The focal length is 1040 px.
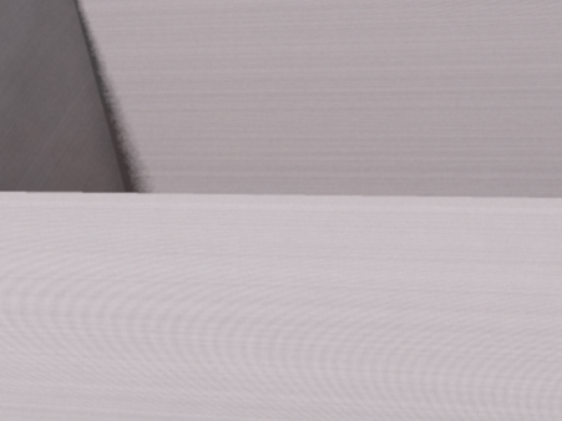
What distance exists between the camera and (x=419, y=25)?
0.45 metres

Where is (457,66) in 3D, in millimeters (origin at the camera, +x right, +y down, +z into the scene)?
(78, -64, 458)

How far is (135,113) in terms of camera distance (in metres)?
0.51

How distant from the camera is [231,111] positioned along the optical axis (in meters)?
0.50

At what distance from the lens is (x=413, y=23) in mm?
449

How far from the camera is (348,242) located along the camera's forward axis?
0.28 meters

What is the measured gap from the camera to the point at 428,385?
30.2 centimetres

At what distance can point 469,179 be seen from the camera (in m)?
0.49

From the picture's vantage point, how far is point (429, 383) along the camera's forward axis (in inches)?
11.88

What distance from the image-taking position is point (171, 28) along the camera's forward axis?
0.47m
